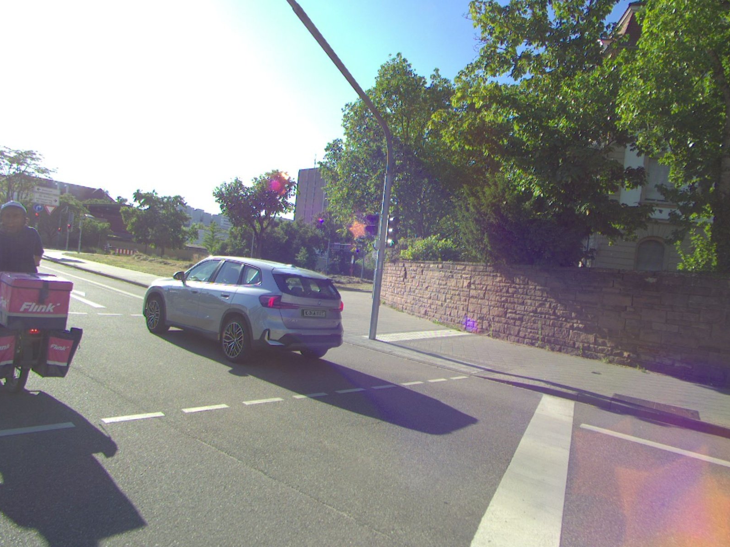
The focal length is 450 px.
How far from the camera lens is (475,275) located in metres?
15.3

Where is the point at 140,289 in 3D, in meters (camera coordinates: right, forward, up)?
(-9.20, 19.20, -0.64)

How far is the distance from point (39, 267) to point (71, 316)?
1.17 meters

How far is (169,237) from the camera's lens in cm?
8080

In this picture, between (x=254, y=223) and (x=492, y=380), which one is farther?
(x=254, y=223)

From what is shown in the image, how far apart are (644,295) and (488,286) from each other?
4918mm

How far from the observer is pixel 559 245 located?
11.9 m

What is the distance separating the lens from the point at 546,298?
1274 cm

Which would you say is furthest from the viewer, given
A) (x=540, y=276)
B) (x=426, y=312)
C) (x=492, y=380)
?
(x=426, y=312)

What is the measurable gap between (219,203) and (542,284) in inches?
1717

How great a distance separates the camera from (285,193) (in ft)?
163

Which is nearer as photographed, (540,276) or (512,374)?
(512,374)

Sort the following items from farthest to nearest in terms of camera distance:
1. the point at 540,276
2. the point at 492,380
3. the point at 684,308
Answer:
the point at 540,276 > the point at 684,308 > the point at 492,380

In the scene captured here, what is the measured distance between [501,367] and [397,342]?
3.02 meters

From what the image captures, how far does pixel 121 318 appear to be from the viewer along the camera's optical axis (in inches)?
409

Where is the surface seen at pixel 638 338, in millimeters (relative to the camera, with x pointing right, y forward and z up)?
(6749, 10641, -1524)

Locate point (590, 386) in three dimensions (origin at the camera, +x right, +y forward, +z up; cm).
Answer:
(427, 820, -206)

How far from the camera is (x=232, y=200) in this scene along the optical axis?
48.7m

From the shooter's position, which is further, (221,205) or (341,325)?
(221,205)

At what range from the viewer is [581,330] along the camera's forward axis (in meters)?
11.8

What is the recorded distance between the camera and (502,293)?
558 inches

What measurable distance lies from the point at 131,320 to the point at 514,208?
9.70 m

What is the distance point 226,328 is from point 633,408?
662 cm
